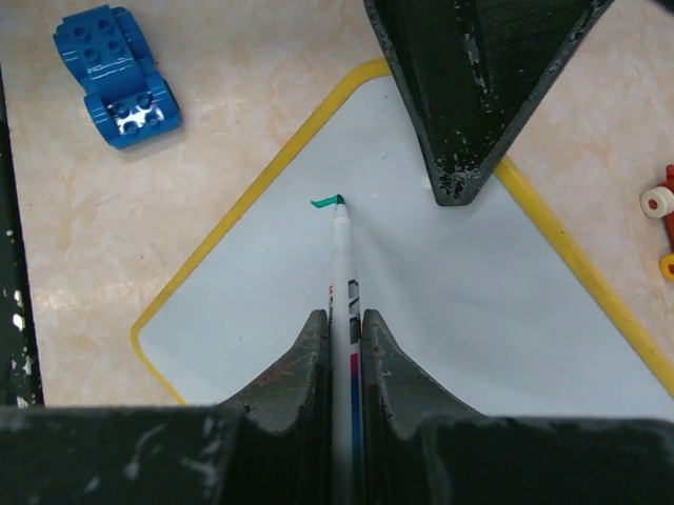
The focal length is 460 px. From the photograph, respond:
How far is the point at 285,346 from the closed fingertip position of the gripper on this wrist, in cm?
10.5

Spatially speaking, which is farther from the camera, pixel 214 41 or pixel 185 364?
pixel 214 41

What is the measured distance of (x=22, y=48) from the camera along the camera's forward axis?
0.35 metres

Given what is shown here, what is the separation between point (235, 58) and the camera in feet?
1.21

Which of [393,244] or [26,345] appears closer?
[393,244]

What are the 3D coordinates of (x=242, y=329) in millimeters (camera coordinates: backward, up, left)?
(-257, -43, 52)

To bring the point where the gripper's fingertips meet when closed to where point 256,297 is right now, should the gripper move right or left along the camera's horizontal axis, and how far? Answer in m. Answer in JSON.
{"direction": "left", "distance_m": 0.046}

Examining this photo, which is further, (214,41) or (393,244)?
(214,41)

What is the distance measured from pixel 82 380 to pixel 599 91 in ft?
1.67

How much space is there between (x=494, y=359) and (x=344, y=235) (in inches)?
3.31

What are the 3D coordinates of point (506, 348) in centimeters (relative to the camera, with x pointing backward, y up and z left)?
(-18.0, -3.9, -6.9)

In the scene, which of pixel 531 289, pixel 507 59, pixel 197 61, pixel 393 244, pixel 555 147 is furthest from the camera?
pixel 555 147

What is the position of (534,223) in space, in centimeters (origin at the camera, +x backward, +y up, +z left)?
(-15.2, 1.0, -6.8)

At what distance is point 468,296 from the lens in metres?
0.18

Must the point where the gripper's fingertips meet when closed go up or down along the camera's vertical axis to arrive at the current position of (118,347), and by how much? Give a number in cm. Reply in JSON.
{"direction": "down", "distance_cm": 4.9}

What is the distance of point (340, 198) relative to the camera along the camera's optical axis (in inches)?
7.23

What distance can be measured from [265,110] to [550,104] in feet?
0.85

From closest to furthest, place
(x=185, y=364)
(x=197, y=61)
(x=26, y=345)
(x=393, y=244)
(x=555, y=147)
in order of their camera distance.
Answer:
(x=393, y=244) → (x=185, y=364) → (x=26, y=345) → (x=197, y=61) → (x=555, y=147)

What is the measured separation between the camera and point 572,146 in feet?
1.35

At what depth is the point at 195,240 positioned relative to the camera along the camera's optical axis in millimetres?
356

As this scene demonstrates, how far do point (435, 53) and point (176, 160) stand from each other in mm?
279

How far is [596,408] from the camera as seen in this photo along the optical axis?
17.1 centimetres

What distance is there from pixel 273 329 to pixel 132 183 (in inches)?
7.36

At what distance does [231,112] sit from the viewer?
36.6cm

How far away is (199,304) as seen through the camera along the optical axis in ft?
0.87

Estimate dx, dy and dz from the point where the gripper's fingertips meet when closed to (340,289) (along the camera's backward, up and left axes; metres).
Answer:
(0.006, 0.010, 0.003)

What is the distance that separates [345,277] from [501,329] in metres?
0.07
